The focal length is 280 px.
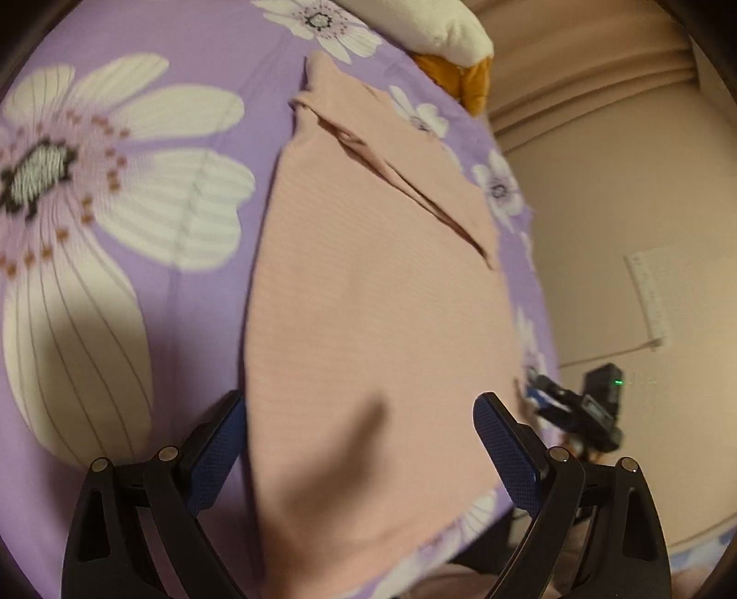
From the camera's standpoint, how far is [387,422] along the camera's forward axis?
152 mm

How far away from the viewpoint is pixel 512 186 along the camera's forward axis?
642mm

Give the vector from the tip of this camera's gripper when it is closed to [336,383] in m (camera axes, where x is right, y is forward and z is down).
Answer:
(-0.015, 0.003, -0.003)

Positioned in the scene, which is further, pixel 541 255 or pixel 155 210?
pixel 541 255

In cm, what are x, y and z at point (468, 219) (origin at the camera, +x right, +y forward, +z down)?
(14.2, 36.5, -13.5)

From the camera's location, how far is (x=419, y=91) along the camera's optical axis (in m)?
0.416

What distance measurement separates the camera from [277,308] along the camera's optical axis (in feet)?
0.397

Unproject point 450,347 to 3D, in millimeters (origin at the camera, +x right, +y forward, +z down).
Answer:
(68, 227, 26)

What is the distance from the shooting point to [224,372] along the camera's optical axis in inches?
3.89

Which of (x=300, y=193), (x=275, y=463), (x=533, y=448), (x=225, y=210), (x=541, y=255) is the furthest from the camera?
(x=541, y=255)

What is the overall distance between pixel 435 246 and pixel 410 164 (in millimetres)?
108

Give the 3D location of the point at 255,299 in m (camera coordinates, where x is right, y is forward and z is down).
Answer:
(-0.047, 0.114, -0.007)

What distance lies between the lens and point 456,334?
243 mm

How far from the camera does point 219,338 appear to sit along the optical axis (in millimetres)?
102

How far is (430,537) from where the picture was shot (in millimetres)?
151

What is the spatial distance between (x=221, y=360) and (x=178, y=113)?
14.4cm

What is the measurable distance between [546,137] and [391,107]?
145.3 cm

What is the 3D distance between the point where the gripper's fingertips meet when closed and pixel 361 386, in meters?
0.015

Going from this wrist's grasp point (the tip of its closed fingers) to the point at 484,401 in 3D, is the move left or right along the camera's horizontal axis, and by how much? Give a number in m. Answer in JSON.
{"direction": "right", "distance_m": 0.047}

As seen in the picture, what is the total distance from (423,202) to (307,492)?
0.267 meters

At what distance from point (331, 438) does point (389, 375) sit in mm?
56

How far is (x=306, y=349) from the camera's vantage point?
0.415 feet

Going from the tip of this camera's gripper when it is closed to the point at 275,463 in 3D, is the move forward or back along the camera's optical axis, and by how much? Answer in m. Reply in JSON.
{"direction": "back", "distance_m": 0.033}

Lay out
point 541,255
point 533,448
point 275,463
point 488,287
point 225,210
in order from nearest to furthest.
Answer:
1. point 533,448
2. point 275,463
3. point 225,210
4. point 488,287
5. point 541,255

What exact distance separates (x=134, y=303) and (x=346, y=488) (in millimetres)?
121

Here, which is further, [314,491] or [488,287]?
[488,287]
